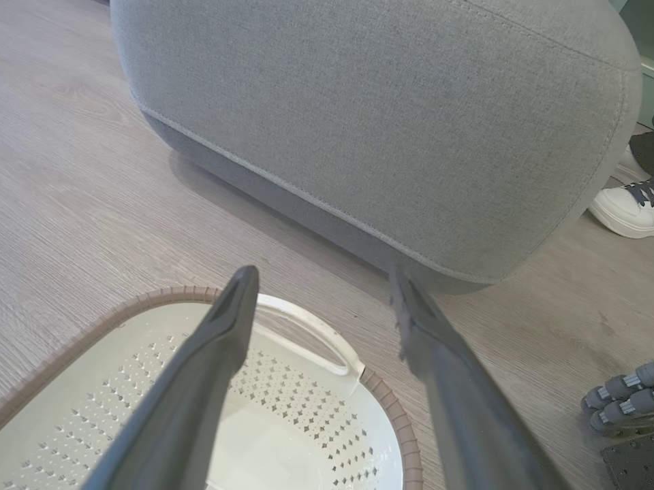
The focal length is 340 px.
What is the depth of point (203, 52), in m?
0.335
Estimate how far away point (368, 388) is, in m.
0.221
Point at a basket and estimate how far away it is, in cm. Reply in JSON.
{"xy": [316, 433], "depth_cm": 29.9}
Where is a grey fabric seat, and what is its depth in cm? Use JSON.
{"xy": [419, 121], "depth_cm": 27.5}
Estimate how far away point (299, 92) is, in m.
0.311
